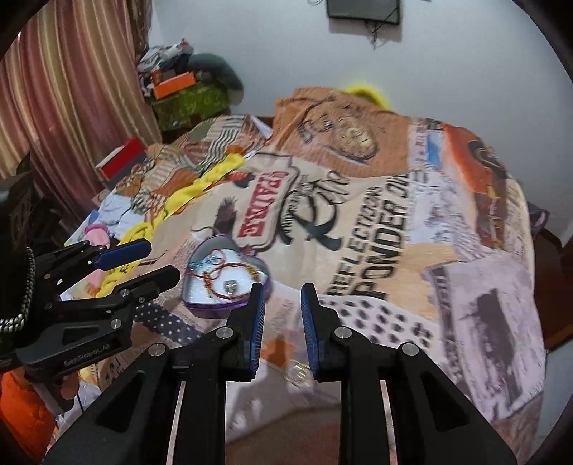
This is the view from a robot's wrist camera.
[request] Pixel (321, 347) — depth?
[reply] 74 mm
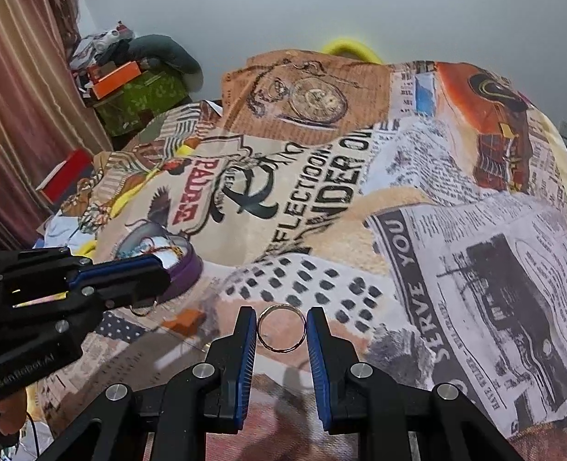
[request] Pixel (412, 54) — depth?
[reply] 1060 mm
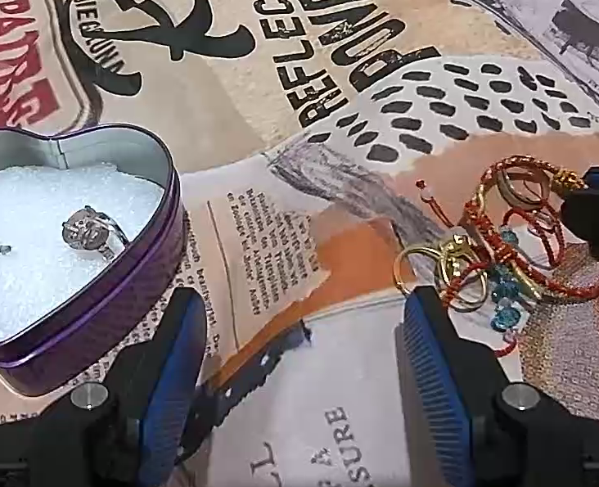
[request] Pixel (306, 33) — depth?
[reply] 259 mm
